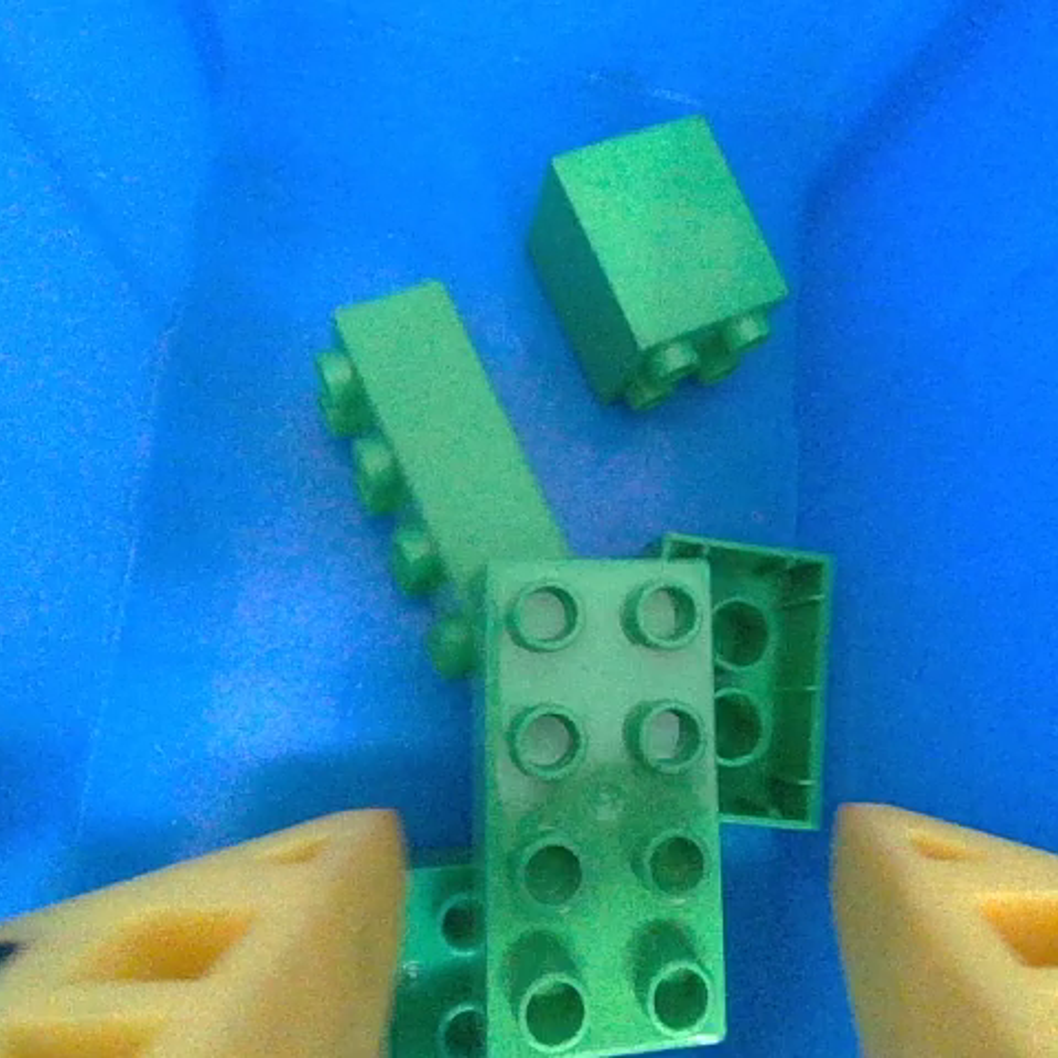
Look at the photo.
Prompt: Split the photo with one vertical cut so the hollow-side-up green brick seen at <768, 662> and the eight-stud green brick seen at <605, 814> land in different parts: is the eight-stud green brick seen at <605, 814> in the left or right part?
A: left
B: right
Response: A

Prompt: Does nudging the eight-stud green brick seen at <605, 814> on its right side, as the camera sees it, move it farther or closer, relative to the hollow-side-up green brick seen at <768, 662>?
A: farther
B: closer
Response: A

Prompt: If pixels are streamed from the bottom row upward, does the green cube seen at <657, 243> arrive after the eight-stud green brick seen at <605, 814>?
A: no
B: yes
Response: B

